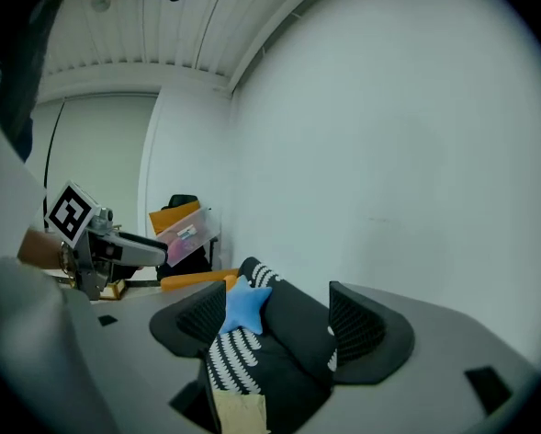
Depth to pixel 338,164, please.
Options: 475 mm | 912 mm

475 mm

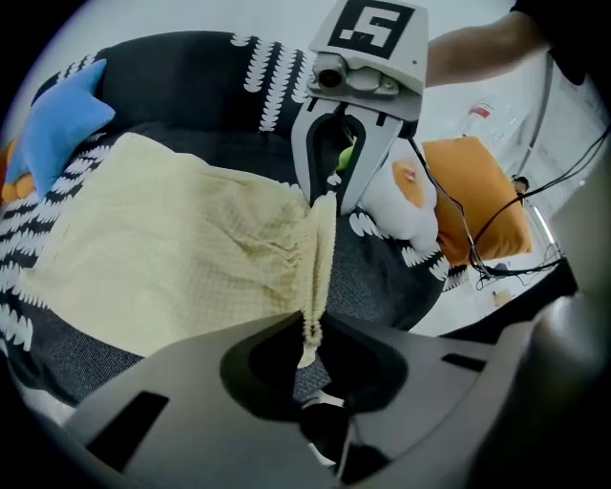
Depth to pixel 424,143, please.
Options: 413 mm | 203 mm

413 mm

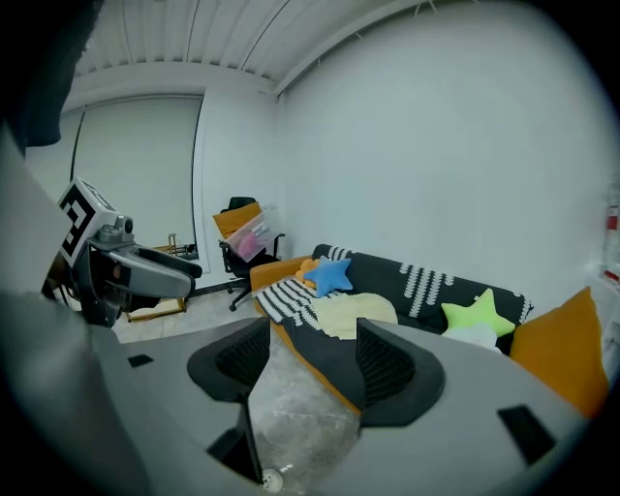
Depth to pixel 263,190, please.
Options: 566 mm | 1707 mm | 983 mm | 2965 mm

1707 mm

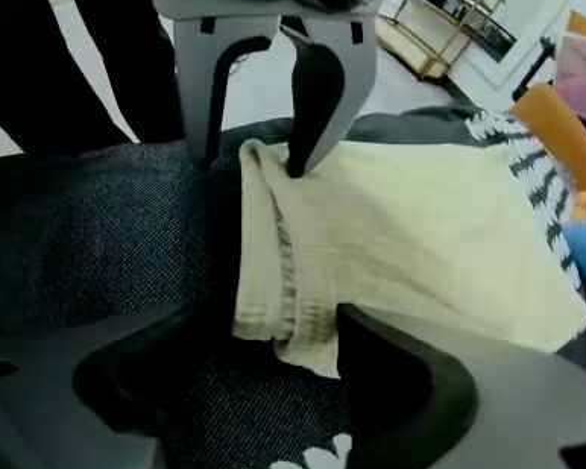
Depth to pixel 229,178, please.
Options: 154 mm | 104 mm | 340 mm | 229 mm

154 mm

